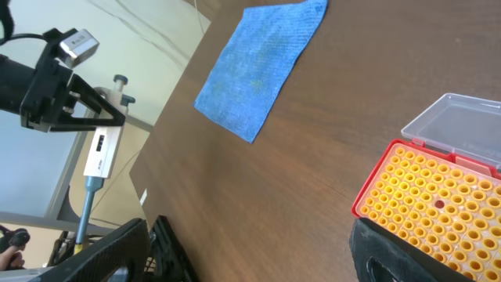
Q1. Q: how far are the fingertips from the tip box at pixel (437, 211) (centimeters)?
A1. My estimate: 18.0cm.

Q2. whats the distance to the pipette at pixel (102, 149) from the gripper fingers
I need it in centimeters.
A2. Estimated at 30.6cm.

